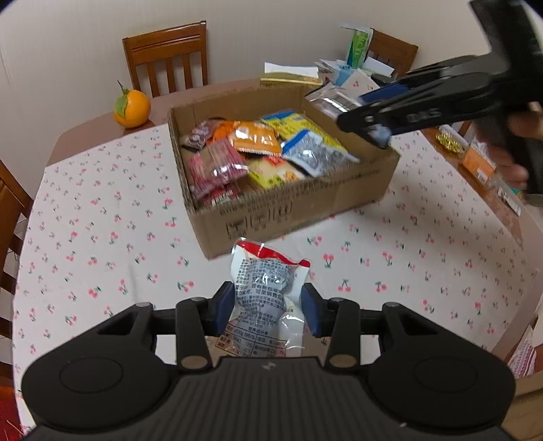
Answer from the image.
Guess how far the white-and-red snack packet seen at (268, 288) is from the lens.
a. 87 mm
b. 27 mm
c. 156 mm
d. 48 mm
c. 156 mm
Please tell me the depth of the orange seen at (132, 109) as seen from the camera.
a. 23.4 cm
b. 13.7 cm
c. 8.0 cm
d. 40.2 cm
d. 40.2 cm
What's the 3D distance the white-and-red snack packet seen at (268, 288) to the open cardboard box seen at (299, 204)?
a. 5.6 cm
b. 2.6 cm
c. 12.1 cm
c. 12.1 cm
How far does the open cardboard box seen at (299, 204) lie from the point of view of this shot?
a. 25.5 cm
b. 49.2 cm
a. 25.5 cm
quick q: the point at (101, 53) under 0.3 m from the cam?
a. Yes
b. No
b. No
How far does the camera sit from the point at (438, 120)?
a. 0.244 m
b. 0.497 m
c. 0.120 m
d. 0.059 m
c. 0.120 m
